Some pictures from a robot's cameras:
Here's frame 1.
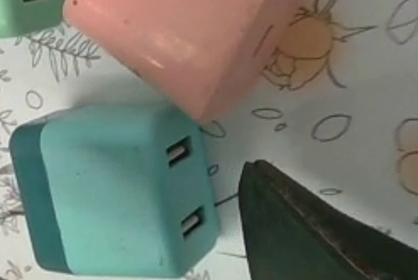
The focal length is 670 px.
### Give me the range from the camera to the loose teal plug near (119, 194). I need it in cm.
15.8

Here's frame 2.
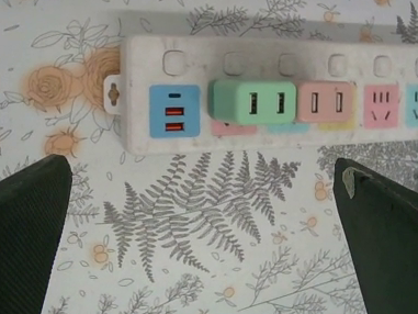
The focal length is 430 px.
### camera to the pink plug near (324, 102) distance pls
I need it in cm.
26.4

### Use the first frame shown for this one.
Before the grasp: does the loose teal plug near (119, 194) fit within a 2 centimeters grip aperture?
nope

